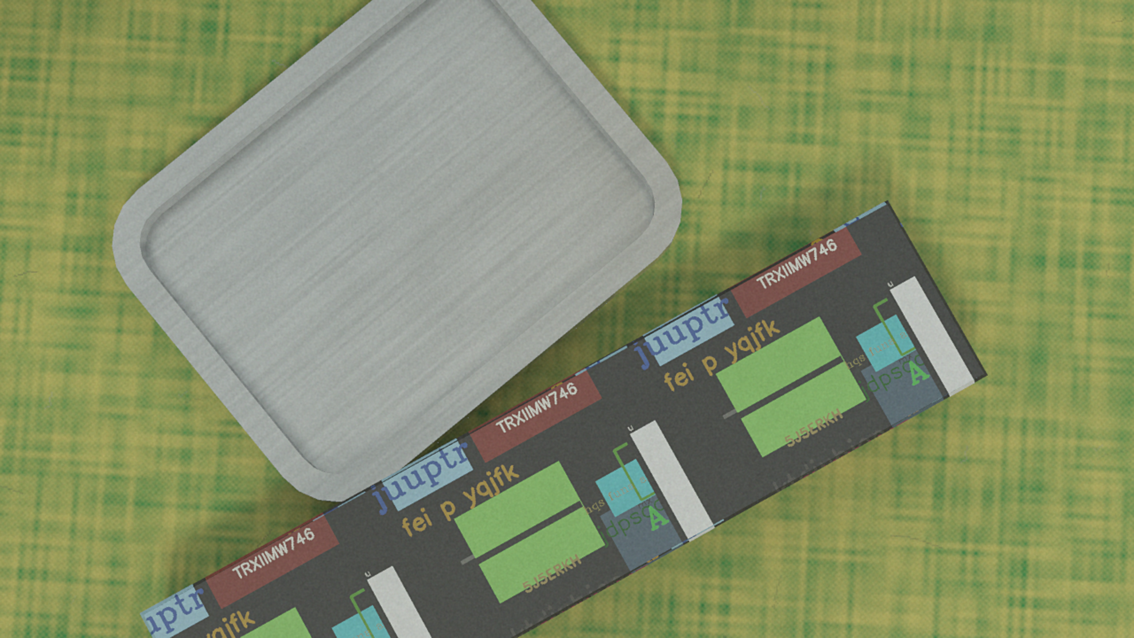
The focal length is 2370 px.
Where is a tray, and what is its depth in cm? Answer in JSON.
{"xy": [396, 232], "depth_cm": 59.0}
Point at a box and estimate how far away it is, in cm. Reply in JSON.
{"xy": [612, 458], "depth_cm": 55.2}
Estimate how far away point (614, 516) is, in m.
0.551
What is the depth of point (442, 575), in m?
0.549
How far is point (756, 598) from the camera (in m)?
0.585
